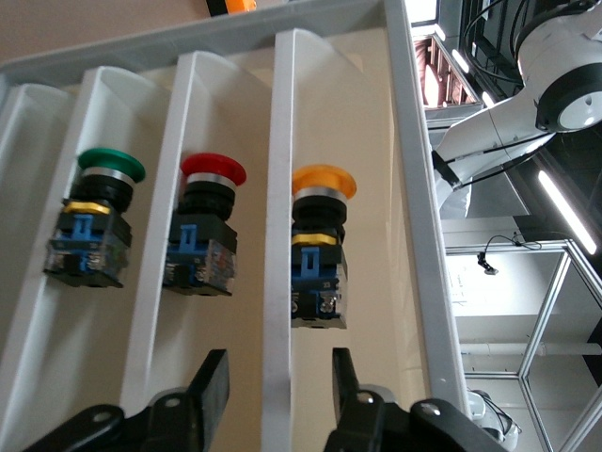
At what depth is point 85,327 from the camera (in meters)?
0.206

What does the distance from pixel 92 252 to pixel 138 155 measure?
3.43 inches

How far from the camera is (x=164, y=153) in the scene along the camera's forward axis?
0.201 m

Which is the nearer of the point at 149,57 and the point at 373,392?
the point at 373,392

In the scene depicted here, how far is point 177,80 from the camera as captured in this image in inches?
8.64

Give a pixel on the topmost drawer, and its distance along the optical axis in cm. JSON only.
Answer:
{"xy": [354, 187], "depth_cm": 19.3}

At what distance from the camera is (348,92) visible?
235 mm

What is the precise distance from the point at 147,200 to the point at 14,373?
0.111m

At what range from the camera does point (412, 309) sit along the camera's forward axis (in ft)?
0.479

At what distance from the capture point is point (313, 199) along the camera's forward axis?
180 millimetres

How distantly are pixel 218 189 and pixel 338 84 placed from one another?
10.5 cm

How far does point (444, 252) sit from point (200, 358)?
14.0 centimetres

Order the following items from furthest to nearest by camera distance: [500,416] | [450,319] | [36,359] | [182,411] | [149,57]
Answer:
[500,416] > [149,57] > [36,359] > [450,319] > [182,411]

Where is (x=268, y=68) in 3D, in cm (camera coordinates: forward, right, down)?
(24.0, -2.3, -10.7)

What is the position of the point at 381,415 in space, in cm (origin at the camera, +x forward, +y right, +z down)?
(10.6, 2.3, 5.4)

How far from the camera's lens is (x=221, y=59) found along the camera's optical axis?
234 mm

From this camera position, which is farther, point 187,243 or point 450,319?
point 187,243

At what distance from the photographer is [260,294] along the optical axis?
0.219 metres

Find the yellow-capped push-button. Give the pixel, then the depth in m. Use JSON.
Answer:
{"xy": [319, 246], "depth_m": 0.170}
